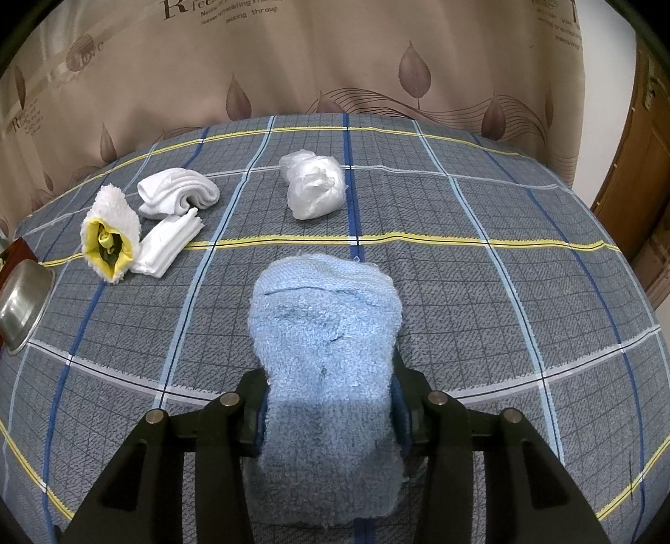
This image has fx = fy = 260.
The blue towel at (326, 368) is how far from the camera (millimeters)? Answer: 88mm
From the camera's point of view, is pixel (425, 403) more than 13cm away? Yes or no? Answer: no
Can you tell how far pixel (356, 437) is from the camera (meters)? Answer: 0.072m
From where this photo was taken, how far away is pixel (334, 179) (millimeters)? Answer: 176mm
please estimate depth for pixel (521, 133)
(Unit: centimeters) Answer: 33.9cm
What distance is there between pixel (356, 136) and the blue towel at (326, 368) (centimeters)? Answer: 30.0cm
